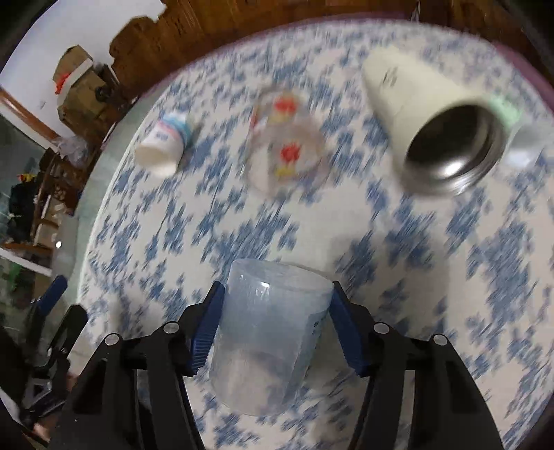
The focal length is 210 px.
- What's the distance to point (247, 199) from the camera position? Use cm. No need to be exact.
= 20
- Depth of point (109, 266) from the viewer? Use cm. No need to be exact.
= 27
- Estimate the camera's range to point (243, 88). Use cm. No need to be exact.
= 30
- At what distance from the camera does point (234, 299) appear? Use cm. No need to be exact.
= 10
